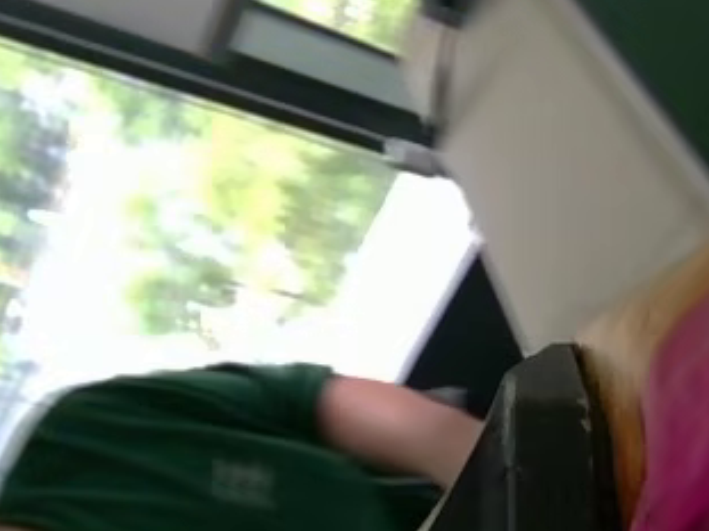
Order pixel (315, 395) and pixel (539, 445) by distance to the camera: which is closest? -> Pixel (539, 445).
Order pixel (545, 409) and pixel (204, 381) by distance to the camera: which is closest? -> Pixel (545, 409).
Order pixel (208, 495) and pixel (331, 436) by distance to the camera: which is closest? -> Pixel (208, 495).
